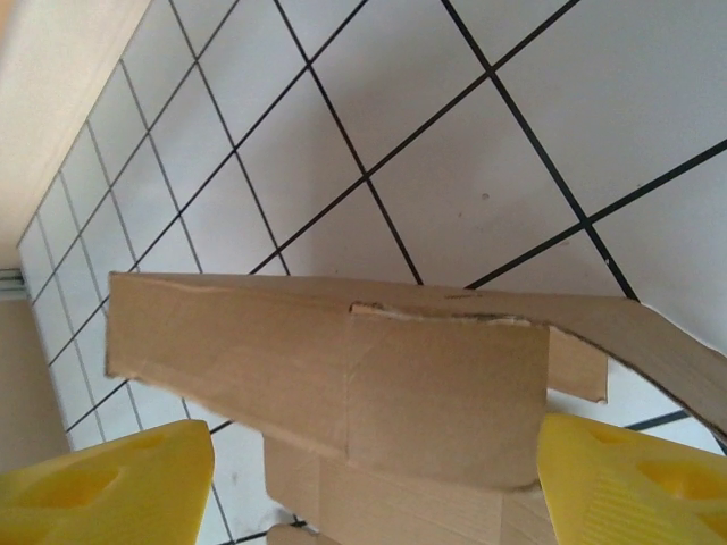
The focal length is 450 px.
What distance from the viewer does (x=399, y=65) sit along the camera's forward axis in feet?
0.931

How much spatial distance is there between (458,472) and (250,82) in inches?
13.56

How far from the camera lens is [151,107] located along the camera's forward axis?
1.480 ft

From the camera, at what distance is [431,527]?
28.7 cm

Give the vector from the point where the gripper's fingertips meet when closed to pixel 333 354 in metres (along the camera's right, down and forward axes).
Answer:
(-0.011, -0.011, 0.040)

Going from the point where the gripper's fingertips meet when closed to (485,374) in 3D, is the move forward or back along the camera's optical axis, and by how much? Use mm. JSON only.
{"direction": "forward", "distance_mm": 22}

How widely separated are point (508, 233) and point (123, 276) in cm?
19.8

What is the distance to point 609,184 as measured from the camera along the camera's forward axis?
22.0 centimetres

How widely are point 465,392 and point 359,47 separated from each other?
0.859ft

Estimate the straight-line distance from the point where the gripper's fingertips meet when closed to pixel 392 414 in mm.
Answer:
33

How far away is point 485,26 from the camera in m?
0.250

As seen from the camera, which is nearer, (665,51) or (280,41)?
(665,51)

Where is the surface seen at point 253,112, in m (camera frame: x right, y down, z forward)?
(-0.089, -0.134, 0.364)

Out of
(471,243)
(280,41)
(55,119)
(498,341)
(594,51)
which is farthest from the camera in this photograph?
(55,119)

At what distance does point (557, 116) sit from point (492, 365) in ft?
0.565

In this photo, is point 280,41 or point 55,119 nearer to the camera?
point 280,41

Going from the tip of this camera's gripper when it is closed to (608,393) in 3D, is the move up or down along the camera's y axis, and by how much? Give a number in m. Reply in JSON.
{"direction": "down", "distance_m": 0.023}

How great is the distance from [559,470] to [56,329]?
72.1cm

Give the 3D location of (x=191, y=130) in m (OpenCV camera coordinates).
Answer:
(-0.160, -0.137, 0.415)

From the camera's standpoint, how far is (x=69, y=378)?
24.04 inches

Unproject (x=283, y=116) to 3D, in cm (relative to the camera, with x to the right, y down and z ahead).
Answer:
(-6.1, -12.4, 34.5)

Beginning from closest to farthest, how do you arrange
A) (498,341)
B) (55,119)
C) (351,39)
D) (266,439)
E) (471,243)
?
(498,341)
(471,243)
(351,39)
(266,439)
(55,119)

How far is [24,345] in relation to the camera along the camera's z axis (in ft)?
2.370

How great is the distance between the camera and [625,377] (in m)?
0.220

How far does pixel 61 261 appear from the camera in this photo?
602 mm

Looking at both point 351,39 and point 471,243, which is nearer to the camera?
point 471,243
